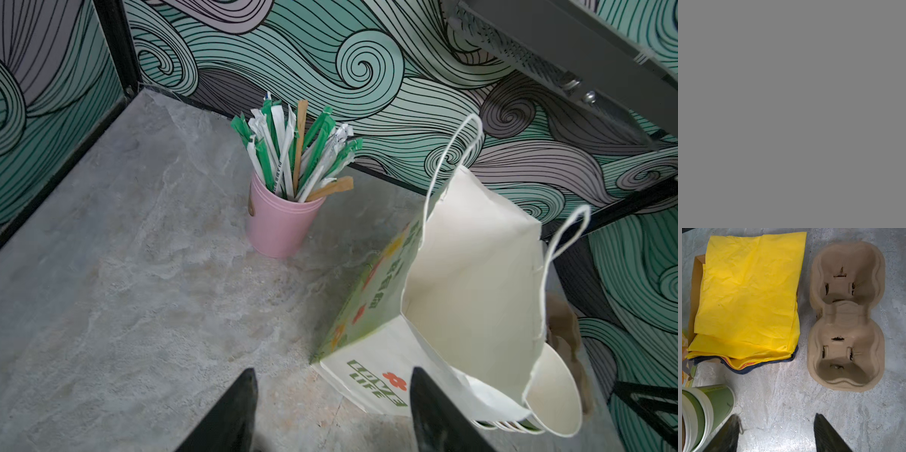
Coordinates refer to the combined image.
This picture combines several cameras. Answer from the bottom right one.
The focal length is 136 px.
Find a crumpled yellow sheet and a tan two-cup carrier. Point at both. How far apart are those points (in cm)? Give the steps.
Crumpled yellow sheet: pixel (750, 304), depth: about 26.4 cm
Tan two-cup carrier: pixel (847, 315), depth: about 20.3 cm
Gap in the image plane: about 15.7 cm
Depth gap = 26.4 - 20.3 = 6.1 cm
Straight-line distance = sqrt(gap in the image plane^2 + depth gap^2) = sqrt(15.7^2 + 6.1^2) = 16.8 cm
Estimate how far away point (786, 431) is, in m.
0.274
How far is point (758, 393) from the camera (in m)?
0.291
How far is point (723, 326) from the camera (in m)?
0.268
